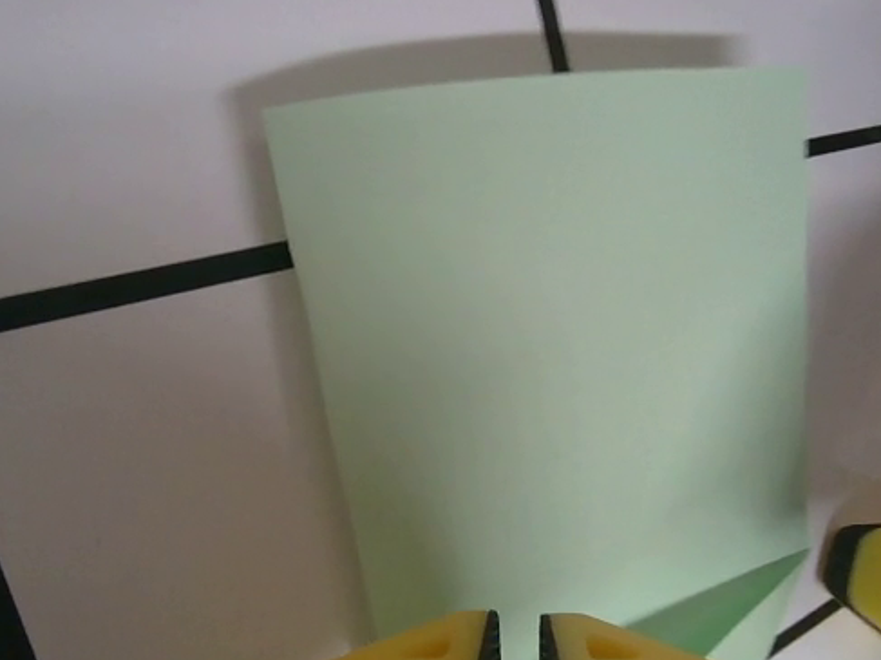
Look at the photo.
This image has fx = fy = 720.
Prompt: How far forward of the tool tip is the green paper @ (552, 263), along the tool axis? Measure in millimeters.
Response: I'd say 47 mm.

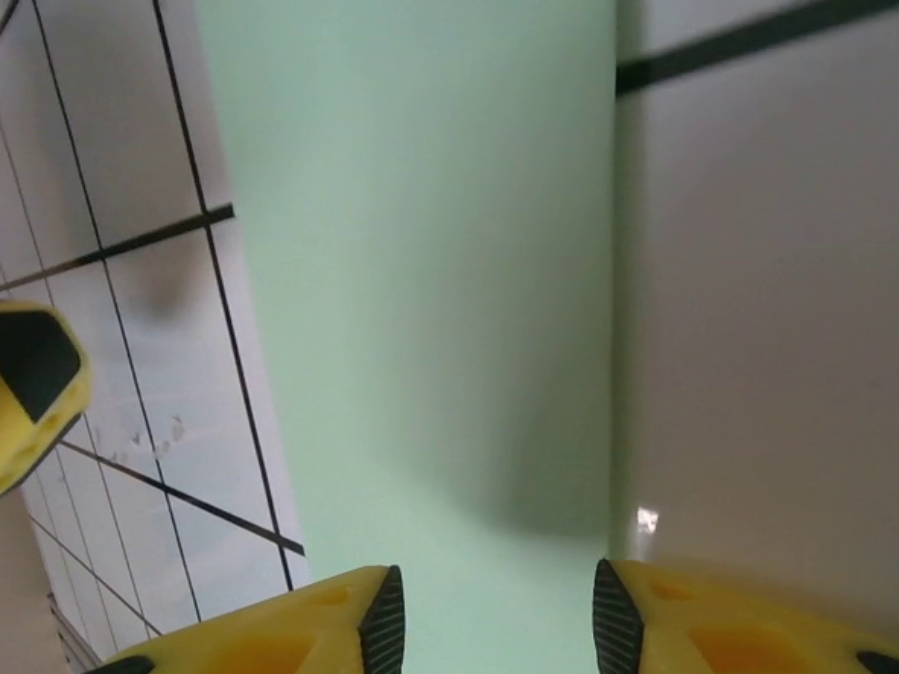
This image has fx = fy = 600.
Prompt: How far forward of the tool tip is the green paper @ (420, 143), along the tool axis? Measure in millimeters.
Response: I'd say 47 mm.

